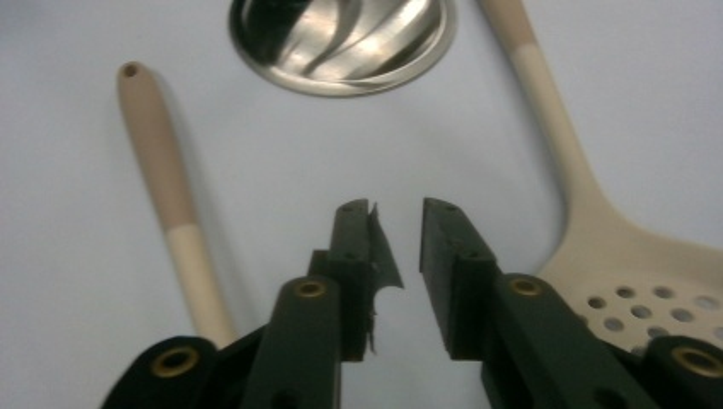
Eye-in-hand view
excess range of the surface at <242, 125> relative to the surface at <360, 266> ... 5.1 inches
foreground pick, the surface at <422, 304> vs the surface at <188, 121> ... the surface at <422, 304>
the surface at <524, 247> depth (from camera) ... 6.9 inches
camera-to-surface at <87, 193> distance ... 7.5 inches
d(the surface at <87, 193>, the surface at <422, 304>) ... 7.0 inches
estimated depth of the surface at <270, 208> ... 7.3 inches
